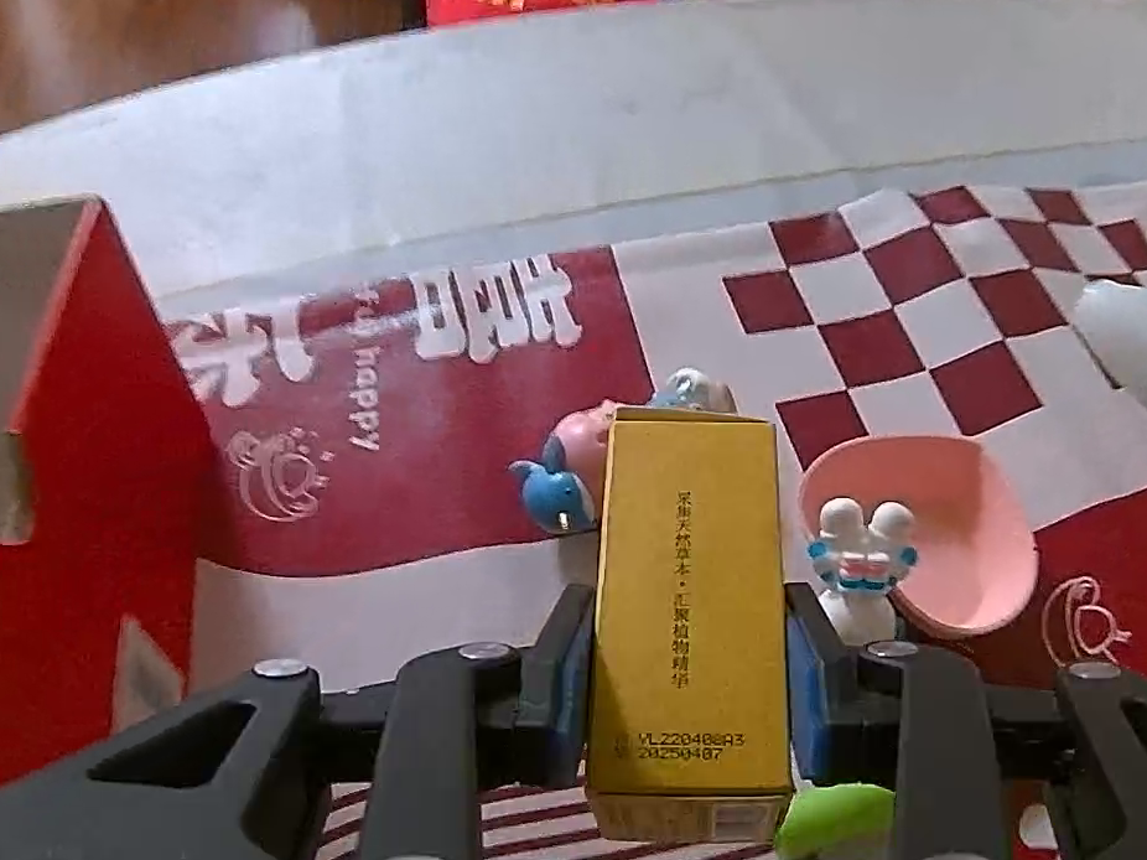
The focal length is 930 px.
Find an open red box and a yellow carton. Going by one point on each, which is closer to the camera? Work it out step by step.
Open red box: at (78, 428), depth: about 19.4 cm
Yellow carton: at (688, 614), depth: about 13.1 cm
Comparison: 13.1 < 19.4
Closer to the camera: yellow carton
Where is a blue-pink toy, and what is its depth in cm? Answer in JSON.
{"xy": [574, 471], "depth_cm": 26.5}
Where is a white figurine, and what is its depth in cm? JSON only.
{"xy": [859, 558], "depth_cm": 23.9}
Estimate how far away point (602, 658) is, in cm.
12.7
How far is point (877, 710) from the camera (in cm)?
10.1
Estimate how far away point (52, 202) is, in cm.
21.5
